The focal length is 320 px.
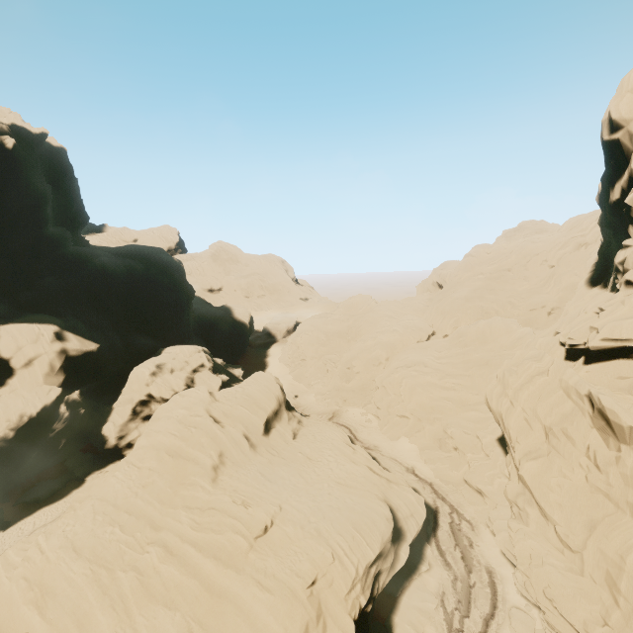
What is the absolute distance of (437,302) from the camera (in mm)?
52781

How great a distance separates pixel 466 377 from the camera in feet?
124

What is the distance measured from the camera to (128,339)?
51000mm

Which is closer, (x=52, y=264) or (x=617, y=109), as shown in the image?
(x=617, y=109)

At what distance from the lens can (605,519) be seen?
14.7 m

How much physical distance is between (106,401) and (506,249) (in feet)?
213

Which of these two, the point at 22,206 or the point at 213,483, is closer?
the point at 213,483

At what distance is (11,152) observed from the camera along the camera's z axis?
37.8m

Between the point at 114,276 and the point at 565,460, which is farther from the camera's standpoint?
the point at 114,276

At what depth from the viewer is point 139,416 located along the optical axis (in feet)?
135

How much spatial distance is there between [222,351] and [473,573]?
189ft

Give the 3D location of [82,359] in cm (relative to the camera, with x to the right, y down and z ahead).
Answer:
(-2975, 547, 4025)

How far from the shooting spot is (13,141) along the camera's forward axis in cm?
3766

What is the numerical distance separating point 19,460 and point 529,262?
227 ft

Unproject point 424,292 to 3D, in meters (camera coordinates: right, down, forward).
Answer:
(24.36, -5.45, 71.19)

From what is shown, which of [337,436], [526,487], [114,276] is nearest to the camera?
[526,487]

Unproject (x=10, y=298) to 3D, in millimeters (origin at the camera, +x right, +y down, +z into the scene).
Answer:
(-39352, -2352, 40688)

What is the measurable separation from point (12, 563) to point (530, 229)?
76.6 meters

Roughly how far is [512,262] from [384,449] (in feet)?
115

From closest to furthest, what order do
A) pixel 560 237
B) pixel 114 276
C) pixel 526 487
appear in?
1. pixel 526 487
2. pixel 560 237
3. pixel 114 276

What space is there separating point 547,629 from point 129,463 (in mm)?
29698

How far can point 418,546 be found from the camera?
25875 millimetres

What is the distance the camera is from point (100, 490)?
2375cm
